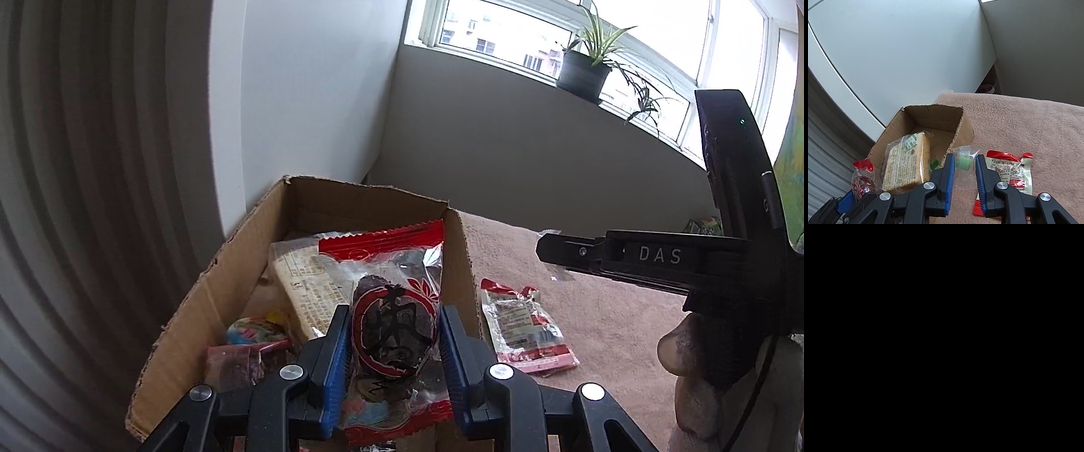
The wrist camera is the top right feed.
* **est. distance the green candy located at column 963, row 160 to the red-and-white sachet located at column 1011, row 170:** 10.0 centimetres.
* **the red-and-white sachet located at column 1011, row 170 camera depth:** 16.9 centimetres.
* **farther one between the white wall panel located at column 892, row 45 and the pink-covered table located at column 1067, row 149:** The white wall panel.
